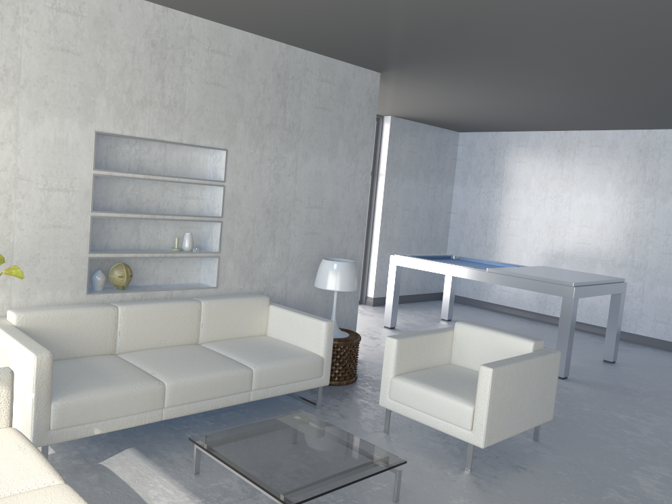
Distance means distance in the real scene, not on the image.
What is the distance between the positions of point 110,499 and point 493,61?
3.73m

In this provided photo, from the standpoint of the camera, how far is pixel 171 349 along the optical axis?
3737mm

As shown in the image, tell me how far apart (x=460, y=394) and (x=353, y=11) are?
7.51ft

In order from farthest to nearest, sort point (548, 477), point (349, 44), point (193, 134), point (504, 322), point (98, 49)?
1. point (504, 322)
2. point (349, 44)
3. point (193, 134)
4. point (98, 49)
5. point (548, 477)

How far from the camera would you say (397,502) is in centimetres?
286

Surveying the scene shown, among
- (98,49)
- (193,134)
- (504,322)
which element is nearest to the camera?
(98,49)

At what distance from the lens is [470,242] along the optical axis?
343 inches

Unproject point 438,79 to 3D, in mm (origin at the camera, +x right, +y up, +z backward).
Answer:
(884, 1499, -5213)

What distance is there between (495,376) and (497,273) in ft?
8.78

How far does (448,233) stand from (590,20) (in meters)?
5.75

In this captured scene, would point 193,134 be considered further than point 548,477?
Yes

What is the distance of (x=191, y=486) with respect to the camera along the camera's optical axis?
9.31ft

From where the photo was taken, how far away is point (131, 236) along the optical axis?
4.03 metres

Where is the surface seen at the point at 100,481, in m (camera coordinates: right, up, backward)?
(-1.10, -1.07, -2.80)

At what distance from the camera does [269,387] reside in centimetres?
367

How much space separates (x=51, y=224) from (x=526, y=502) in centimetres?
297

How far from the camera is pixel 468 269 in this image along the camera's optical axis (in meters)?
5.94

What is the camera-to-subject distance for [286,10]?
3617mm

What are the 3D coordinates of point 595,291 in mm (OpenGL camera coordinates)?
(2362, -358, -5491)

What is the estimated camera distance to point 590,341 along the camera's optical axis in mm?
6998

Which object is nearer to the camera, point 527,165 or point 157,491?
point 157,491

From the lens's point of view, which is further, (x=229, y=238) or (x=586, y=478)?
(x=229, y=238)

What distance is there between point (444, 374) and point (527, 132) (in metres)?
5.32
